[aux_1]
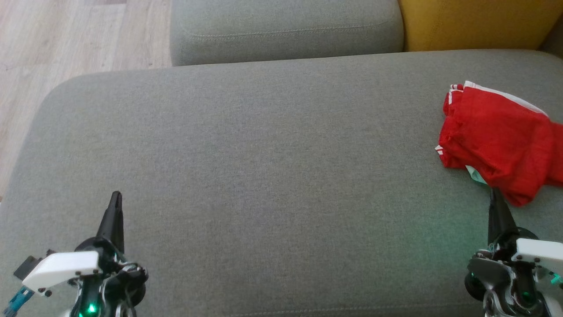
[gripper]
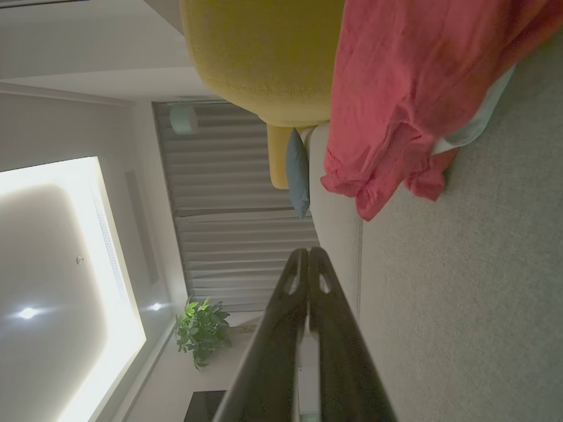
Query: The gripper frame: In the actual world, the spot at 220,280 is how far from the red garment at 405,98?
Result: Approx. 448.2cm.
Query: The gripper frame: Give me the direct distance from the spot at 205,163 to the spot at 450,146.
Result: Approx. 399.3cm.
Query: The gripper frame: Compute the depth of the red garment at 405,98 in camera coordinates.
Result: Approx. 13.3cm.
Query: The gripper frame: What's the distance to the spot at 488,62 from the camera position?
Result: Approx. 11.3cm.
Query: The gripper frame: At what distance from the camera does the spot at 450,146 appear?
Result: Approx. 16.6cm.
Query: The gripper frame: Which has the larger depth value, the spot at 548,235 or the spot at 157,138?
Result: The spot at 157,138.
